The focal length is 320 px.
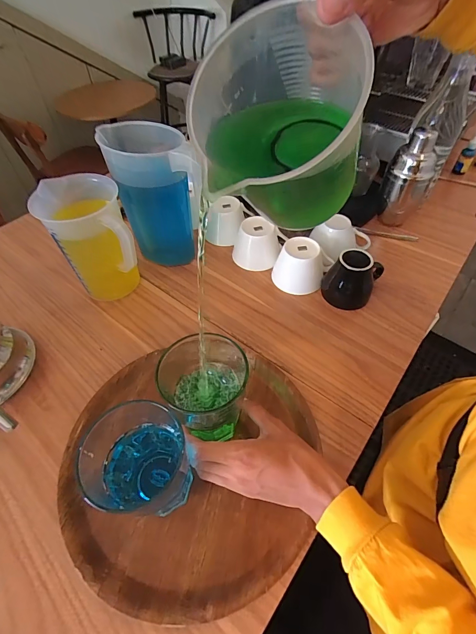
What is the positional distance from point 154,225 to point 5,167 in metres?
1.863

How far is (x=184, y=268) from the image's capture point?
1.966 feet

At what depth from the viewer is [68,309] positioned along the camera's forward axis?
1.769 ft

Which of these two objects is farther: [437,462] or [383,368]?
[383,368]

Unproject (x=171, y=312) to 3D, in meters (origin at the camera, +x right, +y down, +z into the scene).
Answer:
(-0.110, -0.008, 0.534)

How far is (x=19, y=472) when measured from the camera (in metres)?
0.381

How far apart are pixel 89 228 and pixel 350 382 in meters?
0.411

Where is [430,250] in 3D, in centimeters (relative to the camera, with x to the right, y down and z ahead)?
(36.8, -12.7, 61.8)

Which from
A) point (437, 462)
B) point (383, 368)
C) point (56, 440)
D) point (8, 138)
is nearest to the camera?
point (437, 462)

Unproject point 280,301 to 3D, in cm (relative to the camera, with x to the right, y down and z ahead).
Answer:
(7.1, -2.7, 54.1)

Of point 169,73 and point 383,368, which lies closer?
point 383,368

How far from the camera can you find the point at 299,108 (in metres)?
0.267

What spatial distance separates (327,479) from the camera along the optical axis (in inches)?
12.06

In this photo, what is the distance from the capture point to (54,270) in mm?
597

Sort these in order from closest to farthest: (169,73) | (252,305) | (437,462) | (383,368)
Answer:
(437,462) → (383,368) → (252,305) → (169,73)

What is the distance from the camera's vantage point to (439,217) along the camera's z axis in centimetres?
67.3

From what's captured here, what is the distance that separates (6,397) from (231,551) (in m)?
0.349

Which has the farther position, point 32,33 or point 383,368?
point 32,33

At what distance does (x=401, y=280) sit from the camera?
0.563 m

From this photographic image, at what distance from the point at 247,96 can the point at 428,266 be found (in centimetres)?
48.2

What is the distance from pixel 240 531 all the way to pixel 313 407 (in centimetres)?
16.8

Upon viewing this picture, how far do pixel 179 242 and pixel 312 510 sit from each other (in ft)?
1.620

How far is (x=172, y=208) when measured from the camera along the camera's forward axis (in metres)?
0.559
